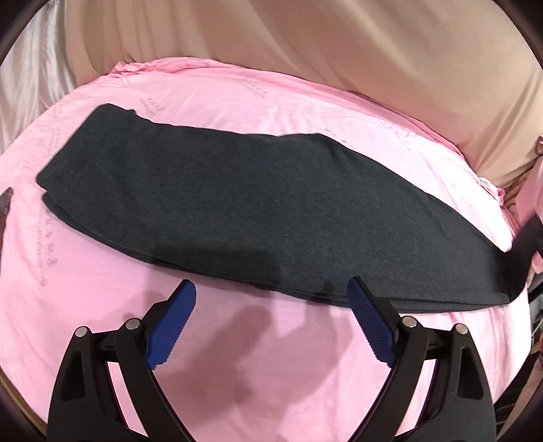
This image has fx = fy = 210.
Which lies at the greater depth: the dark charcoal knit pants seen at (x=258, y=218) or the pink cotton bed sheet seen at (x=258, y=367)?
the dark charcoal knit pants
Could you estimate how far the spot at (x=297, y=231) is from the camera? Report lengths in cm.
18.0 cm
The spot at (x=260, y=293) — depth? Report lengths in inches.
6.0 in
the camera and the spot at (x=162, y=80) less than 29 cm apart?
no
